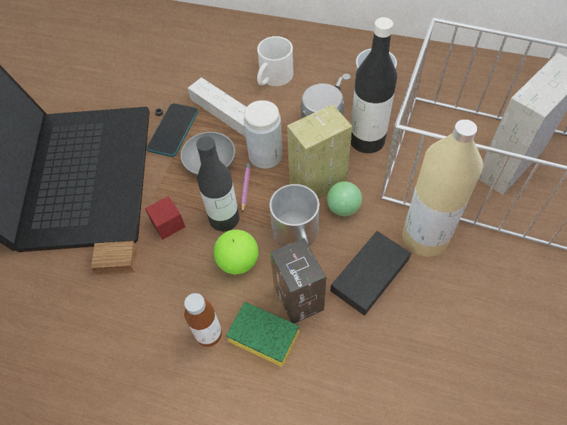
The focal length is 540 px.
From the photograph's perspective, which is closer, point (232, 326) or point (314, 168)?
point (232, 326)

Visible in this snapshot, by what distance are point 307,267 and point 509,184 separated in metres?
0.466

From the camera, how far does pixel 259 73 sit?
46.92 inches

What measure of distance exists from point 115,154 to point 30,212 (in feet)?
0.675

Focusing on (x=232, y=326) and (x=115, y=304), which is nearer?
(x=232, y=326)

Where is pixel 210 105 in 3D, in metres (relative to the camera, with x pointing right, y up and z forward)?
(-0.159, 0.234, 1.188)

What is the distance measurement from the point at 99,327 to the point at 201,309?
0.246 metres

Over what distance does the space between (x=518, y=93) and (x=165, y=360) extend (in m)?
0.748

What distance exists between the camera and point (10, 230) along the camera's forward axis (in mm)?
1029

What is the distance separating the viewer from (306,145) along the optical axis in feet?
3.039

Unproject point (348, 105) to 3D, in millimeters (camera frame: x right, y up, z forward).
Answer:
(145, 239, 1213)

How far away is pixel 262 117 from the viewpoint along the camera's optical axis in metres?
1.022

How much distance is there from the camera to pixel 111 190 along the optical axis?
109.8 centimetres

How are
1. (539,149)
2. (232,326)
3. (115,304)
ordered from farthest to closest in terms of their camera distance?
1. (539,149)
2. (115,304)
3. (232,326)

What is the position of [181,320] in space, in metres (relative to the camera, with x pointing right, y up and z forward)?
(-0.181, -0.191, 0.957)

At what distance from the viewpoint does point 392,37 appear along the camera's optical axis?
1327 millimetres

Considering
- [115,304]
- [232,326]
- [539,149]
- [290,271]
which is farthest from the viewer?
[539,149]

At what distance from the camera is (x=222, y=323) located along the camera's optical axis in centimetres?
95.1

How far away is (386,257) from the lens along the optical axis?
38.44 inches

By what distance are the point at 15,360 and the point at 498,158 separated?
36.90 inches

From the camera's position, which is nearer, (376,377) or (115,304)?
(376,377)

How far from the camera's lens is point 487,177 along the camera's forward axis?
1069 millimetres

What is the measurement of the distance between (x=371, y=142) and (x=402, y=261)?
0.887ft
